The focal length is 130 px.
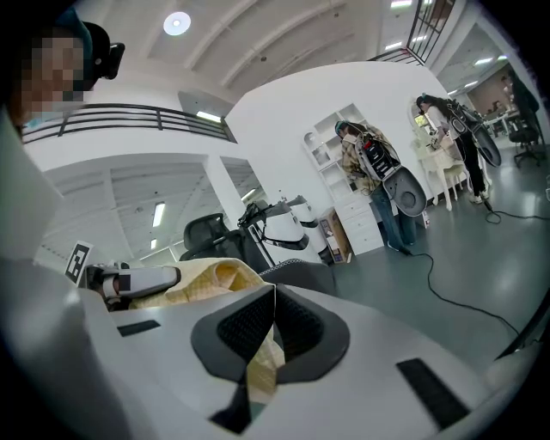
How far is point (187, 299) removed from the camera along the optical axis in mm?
109

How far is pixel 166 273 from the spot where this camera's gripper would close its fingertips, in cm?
12.2

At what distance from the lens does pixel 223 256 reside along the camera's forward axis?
0.82m

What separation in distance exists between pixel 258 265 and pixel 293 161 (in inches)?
68.29

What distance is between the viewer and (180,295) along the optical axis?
0.11m

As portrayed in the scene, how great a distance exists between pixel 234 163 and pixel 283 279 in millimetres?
2572

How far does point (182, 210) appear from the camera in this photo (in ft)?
10.96

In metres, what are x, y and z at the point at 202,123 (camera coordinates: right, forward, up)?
(-1.548, 2.161, 2.061)

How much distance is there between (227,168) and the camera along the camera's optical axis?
2.75m

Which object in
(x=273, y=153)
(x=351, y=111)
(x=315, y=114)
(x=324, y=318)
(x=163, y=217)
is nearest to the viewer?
(x=324, y=318)

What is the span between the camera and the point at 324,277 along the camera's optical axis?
1.667ft

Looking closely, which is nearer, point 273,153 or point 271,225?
point 271,225

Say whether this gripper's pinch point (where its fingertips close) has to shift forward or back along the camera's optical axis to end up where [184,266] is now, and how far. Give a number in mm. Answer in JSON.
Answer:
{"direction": "forward", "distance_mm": 34}

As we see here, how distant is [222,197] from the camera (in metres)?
1.88

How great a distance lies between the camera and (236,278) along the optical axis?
0.14 m

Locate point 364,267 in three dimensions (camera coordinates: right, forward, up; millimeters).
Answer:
(985, 1232, -520)

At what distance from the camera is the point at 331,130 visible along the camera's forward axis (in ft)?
5.44

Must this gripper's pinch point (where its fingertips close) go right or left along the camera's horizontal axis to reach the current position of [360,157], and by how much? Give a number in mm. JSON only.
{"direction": "right", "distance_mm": 784}

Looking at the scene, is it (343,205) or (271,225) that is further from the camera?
(343,205)

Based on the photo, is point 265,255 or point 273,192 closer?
point 265,255

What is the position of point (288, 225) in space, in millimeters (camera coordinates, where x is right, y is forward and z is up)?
(116, 1186, -45)

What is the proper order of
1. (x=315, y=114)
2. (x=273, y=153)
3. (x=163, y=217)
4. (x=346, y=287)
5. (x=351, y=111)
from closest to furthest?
(x=346, y=287), (x=351, y=111), (x=315, y=114), (x=273, y=153), (x=163, y=217)

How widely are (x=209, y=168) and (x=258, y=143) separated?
3.536ft

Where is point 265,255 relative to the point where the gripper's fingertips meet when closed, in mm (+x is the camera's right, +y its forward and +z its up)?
(-93, 1097, -278)

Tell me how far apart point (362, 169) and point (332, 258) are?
1.16 meters

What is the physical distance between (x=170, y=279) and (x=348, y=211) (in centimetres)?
167.7

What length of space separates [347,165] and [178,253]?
5694mm
